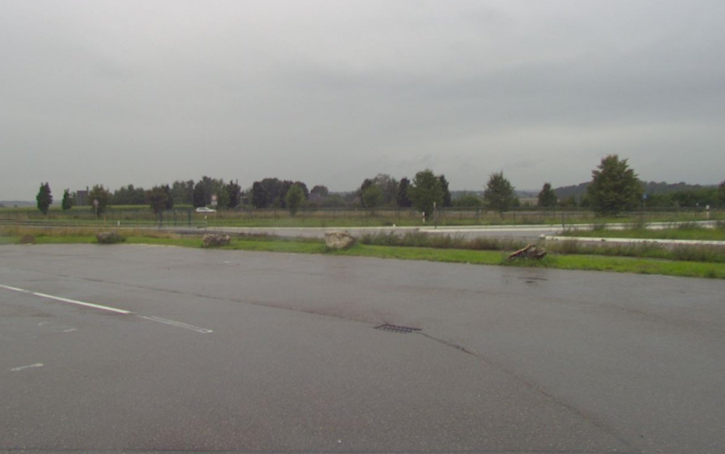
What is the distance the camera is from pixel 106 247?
24.0 metres

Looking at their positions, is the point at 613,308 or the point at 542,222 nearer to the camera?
the point at 613,308

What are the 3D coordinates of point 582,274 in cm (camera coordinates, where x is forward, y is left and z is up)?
(1235, -409, -84)

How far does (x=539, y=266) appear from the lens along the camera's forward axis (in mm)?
13640

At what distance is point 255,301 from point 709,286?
282 inches

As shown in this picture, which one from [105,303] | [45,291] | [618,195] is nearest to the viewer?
[105,303]

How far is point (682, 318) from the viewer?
25.6 ft

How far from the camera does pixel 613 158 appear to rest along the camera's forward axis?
57930mm

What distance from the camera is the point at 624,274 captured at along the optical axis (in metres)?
12.0

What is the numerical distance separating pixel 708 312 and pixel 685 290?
1.95 meters

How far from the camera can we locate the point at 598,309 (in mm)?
8549

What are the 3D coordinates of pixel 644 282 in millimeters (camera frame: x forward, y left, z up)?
(10873, -4573, -864)

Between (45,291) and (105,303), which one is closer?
(105,303)

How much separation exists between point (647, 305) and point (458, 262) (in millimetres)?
6333

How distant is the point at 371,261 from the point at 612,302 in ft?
25.1

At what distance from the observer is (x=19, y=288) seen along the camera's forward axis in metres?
11.5

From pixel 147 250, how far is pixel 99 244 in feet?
14.8

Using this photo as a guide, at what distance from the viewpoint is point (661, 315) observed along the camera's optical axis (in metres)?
7.91

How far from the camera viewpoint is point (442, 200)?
55897 mm

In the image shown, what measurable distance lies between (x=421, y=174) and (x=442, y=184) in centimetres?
197

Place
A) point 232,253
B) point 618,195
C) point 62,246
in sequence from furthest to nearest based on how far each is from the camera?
point 618,195 > point 62,246 > point 232,253

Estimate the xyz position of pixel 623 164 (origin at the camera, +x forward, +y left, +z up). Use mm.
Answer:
(57015, -22523, 5401)

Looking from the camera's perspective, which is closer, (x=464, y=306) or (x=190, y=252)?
(x=464, y=306)
